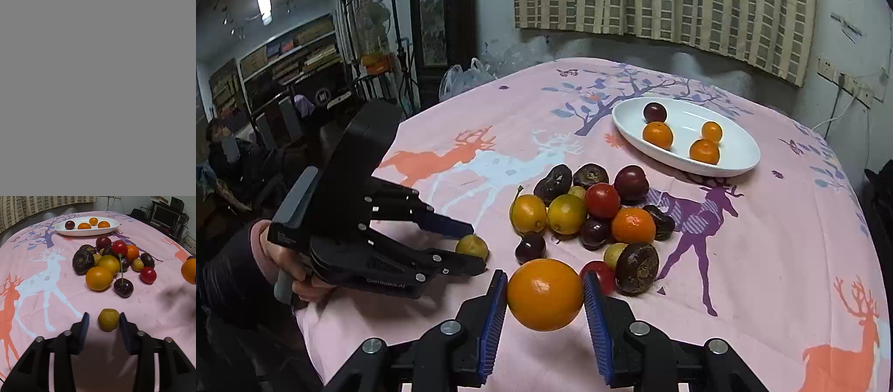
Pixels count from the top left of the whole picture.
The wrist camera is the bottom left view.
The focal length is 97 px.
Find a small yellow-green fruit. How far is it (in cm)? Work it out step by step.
Location: (108, 319)
Endpoints: (97, 318), (118, 322)
Apparent size = sqrt((118 - 97)**2 + (322 - 318)**2) = 21 px
Actual size ~ 2.5 cm
Depth = focal length * actual size / apparent size = 97 * 2.5 / 21 = 11.5 cm
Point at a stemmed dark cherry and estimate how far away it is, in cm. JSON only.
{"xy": [123, 287], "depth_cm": 13.4}
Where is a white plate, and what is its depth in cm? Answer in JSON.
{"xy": [88, 233], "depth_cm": 24.5}
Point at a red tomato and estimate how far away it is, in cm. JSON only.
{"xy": [148, 275], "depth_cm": 15.7}
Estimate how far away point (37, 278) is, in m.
0.161
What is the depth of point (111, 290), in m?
0.156
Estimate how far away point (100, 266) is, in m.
0.143
